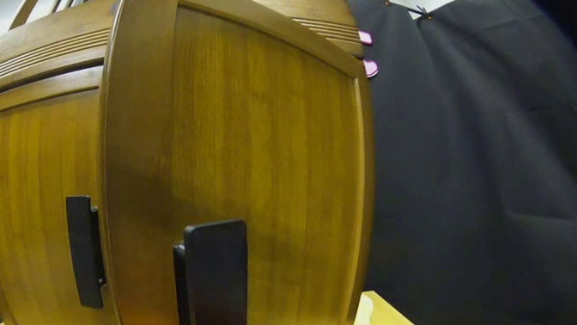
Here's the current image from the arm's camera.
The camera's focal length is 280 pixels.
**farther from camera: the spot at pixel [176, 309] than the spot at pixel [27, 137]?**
no

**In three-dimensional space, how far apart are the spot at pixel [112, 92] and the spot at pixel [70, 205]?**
About 188 millimetres.

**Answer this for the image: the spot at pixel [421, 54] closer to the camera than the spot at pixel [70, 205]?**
no

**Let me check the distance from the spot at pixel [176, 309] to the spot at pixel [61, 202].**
236 millimetres or so.

